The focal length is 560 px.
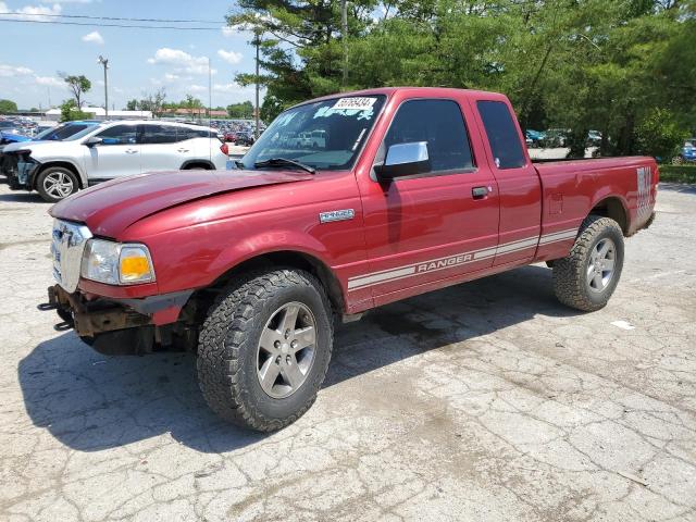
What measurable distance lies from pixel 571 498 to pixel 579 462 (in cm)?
33

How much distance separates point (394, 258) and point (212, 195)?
1.26 meters

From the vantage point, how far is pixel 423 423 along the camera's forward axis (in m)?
3.27

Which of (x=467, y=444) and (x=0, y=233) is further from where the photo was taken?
(x=0, y=233)

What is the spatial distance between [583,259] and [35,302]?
16.8ft

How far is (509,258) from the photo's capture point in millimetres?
4492

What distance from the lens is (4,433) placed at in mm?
3131

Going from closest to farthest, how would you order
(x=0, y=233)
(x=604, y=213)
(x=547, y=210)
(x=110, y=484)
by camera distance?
(x=110, y=484)
(x=547, y=210)
(x=604, y=213)
(x=0, y=233)

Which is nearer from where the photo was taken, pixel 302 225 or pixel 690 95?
pixel 302 225

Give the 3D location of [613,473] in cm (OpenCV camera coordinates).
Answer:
(132, 106, 280)

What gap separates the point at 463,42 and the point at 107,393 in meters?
18.8

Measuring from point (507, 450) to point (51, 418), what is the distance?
103 inches

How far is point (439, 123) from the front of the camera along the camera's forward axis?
4070 mm

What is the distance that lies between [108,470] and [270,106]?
27.4m

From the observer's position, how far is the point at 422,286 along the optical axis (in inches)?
153

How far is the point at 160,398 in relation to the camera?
3.57 metres

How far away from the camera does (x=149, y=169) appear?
40.2 feet

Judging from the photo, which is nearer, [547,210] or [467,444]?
[467,444]

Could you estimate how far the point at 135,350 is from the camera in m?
3.16

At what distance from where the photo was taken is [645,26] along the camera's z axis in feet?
74.2

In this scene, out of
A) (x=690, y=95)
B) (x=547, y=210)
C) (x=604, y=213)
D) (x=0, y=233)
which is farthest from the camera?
(x=690, y=95)

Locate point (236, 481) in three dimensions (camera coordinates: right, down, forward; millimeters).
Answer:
(-539, 1065, 2723)

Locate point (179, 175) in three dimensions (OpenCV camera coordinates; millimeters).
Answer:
(-1046, -532, 3506)
